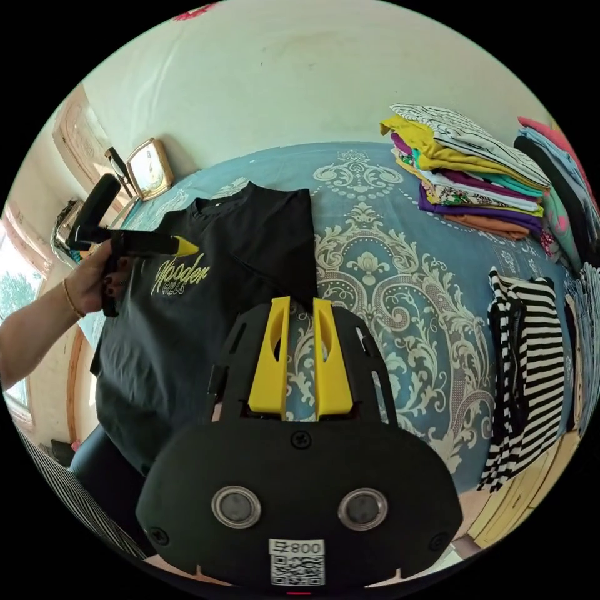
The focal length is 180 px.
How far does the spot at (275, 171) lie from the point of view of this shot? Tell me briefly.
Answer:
It's roughly 0.462 metres from the lens.
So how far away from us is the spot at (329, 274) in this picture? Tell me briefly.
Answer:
Its depth is about 0.255 metres.
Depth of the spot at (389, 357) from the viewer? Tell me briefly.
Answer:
It's roughly 0.189 metres from the lens.
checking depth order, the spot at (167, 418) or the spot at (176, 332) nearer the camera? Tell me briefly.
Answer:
I'd say the spot at (167, 418).
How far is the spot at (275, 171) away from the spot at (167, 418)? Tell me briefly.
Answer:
About 0.672 metres, straight-line.
